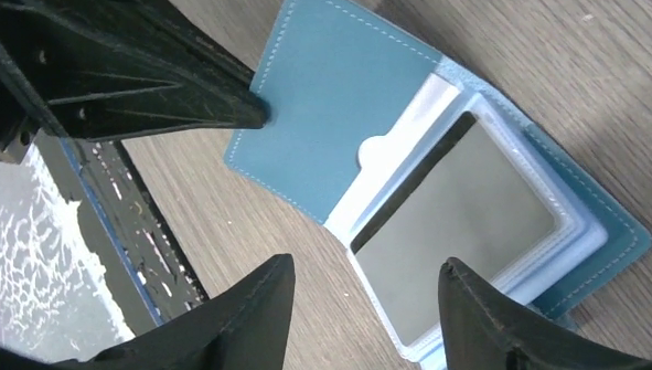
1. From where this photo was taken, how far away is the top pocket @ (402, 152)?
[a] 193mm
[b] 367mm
a
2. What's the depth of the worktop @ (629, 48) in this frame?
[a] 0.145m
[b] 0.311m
a
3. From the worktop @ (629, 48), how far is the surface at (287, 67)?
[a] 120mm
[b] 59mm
a
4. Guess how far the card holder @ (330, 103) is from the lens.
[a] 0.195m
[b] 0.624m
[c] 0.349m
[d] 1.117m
a
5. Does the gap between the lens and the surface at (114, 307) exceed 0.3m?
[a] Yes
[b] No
a
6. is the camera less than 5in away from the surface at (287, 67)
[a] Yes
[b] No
b
